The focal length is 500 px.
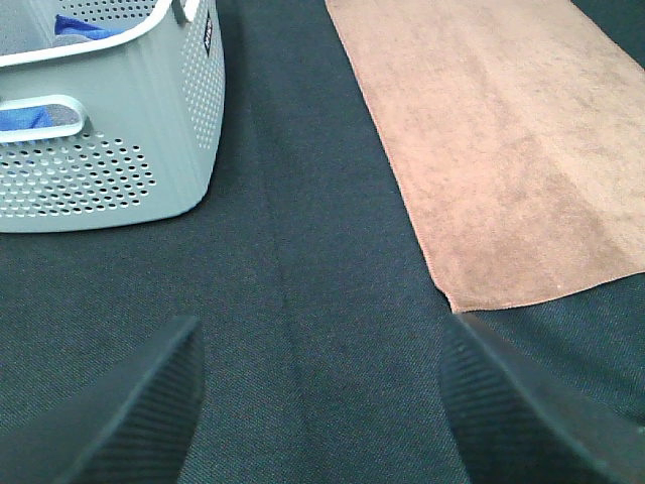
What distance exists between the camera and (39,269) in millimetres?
432

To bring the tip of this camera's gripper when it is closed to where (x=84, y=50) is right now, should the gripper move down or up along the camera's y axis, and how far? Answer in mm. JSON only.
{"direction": "up", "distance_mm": 140}

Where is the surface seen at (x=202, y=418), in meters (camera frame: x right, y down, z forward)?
(-0.081, 0.136, 0.341)

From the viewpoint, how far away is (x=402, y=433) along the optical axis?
1.085 feet

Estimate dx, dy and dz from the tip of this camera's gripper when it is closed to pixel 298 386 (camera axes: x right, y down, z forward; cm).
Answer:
(-1.5, 8.6, 23.3)

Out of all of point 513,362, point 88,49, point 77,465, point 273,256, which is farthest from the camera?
point 273,256

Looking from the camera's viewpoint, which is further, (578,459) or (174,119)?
(174,119)

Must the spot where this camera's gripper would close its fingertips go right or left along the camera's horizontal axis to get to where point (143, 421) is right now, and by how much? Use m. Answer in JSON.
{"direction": "left", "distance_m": 0.029}

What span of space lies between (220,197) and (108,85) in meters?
0.16

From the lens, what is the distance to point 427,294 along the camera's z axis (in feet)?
1.31

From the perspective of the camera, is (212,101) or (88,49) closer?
(88,49)

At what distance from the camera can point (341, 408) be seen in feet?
1.12

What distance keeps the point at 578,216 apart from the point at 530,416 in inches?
16.75

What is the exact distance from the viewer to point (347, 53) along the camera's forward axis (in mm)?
633

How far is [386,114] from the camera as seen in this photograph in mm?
555

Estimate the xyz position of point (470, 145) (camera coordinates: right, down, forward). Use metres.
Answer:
(0.155, -0.077, 0.516)

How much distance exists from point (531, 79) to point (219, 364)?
47.3 cm

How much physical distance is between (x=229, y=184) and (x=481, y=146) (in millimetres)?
260

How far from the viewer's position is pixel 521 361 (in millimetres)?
95

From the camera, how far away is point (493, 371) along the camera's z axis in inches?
3.59

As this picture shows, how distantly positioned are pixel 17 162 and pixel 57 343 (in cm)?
14.2

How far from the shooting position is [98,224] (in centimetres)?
45.0

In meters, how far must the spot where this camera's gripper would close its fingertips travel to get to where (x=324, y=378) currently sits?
0.25

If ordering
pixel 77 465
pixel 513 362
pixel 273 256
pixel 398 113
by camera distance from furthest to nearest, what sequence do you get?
pixel 398 113 → pixel 273 256 → pixel 513 362 → pixel 77 465

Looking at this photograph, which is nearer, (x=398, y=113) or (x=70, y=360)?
(x=70, y=360)

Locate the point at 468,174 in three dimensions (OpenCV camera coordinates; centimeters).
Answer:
(14.5, -4.4, 49.0)
